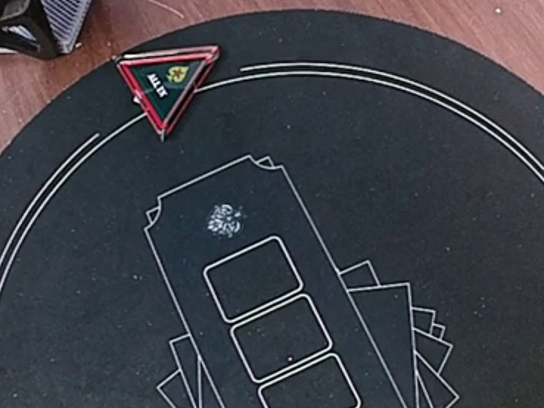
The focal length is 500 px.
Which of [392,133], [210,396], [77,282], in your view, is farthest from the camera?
[392,133]

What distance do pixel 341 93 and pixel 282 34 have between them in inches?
2.30

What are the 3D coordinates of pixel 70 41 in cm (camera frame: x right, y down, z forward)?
(-14.0, -11.3, 31.7)

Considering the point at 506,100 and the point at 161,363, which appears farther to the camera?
the point at 506,100

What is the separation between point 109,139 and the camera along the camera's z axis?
11.67 inches

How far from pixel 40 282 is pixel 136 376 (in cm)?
8.0

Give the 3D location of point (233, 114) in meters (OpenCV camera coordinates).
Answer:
(-0.023, -0.054, 0.299)

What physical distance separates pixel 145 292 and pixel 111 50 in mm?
168

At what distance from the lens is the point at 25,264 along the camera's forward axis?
0.27 metres

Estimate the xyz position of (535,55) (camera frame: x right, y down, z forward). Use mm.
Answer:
(189, -105, 313)

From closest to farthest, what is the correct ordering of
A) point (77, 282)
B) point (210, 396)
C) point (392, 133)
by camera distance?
point (210, 396) < point (77, 282) < point (392, 133)

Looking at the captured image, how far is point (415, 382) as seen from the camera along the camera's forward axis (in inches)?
9.78

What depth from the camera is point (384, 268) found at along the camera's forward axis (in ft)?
0.88

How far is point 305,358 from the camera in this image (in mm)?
255

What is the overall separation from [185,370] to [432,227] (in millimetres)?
158

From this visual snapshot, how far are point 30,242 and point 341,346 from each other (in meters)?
0.19

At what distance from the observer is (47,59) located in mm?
314

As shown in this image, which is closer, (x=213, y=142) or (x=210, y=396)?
(x=210, y=396)

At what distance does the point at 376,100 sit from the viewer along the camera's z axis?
300 mm

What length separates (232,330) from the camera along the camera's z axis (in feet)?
0.85

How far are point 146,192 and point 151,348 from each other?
0.294 ft

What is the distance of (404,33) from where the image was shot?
12.43 inches

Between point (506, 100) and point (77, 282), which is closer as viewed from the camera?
point (77, 282)
